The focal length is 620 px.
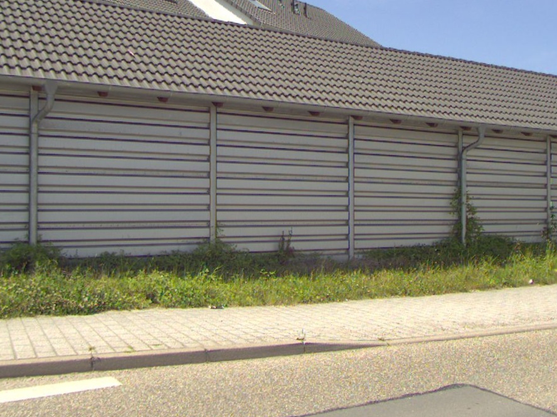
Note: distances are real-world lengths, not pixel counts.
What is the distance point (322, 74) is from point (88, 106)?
4.82m

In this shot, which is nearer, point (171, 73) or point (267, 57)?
point (171, 73)

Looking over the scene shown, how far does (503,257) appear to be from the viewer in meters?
12.3

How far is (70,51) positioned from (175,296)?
378 cm

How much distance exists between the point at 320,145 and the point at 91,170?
4.11 metres

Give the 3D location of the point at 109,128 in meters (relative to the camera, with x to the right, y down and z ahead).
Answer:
(-2.49, -1.13, 8.86)

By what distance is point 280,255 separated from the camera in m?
10.3

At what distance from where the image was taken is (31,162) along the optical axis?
8.07 meters

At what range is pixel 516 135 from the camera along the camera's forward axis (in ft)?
44.8

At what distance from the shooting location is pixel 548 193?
47.0 feet

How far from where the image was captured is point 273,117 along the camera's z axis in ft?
33.7

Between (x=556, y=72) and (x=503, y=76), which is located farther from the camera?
(x=556, y=72)

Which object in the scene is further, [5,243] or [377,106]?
[377,106]

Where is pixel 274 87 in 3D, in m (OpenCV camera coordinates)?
(-0.09, -1.94, 10.22)

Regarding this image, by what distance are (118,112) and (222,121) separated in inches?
68.3

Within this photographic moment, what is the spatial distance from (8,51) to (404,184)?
24.2 feet

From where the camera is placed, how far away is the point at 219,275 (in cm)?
901

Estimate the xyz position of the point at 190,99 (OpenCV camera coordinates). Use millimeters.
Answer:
(-1379, -1641, 9498)

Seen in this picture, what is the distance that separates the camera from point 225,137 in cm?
989

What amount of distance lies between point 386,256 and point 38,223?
5958 mm

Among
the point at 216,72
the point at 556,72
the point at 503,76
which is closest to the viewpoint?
the point at 216,72

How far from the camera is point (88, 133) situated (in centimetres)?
861

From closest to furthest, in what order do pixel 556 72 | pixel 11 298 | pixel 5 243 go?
pixel 11 298
pixel 5 243
pixel 556 72
